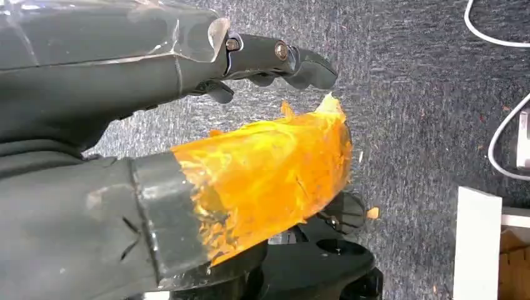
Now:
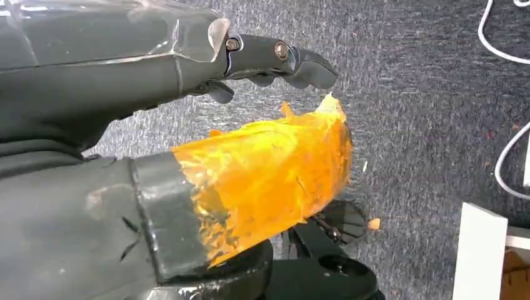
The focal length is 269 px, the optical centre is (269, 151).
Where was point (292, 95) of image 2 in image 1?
[286, 90]
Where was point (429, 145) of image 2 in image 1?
[422, 132]
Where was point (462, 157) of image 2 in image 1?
[455, 142]
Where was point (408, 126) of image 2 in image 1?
[401, 114]
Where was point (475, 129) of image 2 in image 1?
[467, 113]
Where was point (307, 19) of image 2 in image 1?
[296, 15]
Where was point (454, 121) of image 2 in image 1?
[445, 107]
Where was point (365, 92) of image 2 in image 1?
[357, 83]
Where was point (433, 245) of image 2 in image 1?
[432, 230]
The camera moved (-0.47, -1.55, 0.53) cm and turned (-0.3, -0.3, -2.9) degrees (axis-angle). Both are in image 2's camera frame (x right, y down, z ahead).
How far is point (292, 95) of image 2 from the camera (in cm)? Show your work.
Match in image 1: (286, 90)
Lens distortion: small
With the camera's turn undone = (286, 90) rotated by (0.3, 0.3, 2.9) degrees = (291, 89)
Parallax in y = 89 - 95 = -6 px, too small to triangulate
Depth by eye: about 70.2 cm
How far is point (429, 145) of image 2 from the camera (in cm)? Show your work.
Match in image 1: (422, 132)
Lens distortion: small
With the camera's turn undone = (422, 132) rotated by (0.3, 0.3, 2.9) degrees = (425, 138)
Parallax in y = 138 - 145 = -7 px, too small to triangulate
Depth by eye: about 58.3 cm
